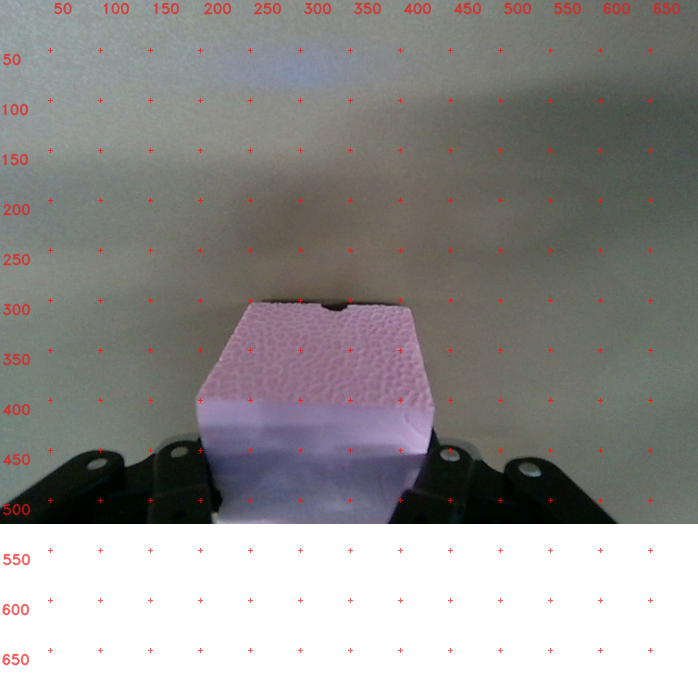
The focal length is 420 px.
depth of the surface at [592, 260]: 157 millimetres
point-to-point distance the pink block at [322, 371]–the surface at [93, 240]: 95 millimetres
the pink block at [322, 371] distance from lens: 114 millimetres
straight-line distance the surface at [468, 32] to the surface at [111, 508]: 159 millimetres
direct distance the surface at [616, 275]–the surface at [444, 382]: 79 millimetres
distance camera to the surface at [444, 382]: 179 millimetres
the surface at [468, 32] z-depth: 123 millimetres
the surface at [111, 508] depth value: 101 millimetres
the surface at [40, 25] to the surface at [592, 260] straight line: 193 millimetres
